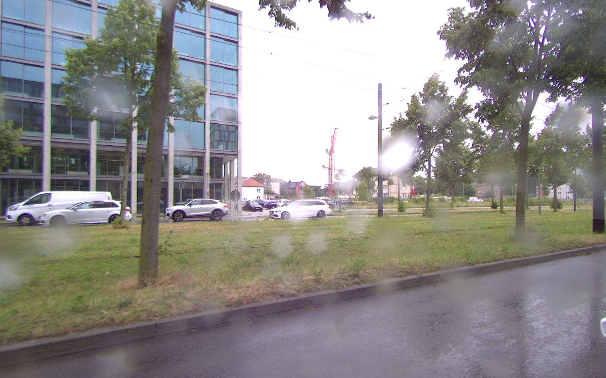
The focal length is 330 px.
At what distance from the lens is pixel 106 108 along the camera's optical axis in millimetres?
14317

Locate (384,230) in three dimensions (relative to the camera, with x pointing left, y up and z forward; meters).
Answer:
(-3.12, -1.51, 12.40)

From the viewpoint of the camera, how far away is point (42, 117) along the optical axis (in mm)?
30935

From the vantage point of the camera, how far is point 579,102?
35.3 ft

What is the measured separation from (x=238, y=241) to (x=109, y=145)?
104ft

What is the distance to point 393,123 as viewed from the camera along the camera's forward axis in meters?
23.8

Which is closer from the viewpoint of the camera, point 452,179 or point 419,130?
point 419,130

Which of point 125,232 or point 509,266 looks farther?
point 125,232

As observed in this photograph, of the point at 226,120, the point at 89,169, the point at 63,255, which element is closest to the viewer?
the point at 63,255

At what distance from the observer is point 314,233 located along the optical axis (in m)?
11.3

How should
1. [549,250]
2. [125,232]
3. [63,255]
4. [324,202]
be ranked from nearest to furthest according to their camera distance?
[63,255] → [549,250] → [125,232] → [324,202]

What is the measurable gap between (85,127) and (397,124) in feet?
100

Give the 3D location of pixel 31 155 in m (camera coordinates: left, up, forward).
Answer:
(33.51, 4.02, 40.05)

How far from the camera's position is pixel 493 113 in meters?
10.1

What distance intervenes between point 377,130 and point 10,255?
63.4ft

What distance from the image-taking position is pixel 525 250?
7.53 m

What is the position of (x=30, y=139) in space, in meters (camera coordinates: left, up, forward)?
(25.82, 4.50, 30.76)

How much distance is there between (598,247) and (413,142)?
16.7 m

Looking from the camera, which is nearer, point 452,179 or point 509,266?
point 509,266

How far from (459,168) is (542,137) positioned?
1210cm

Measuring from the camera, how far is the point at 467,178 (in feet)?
146

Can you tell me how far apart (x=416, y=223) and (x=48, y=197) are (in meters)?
20.7

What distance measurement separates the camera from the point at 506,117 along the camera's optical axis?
94.3 feet
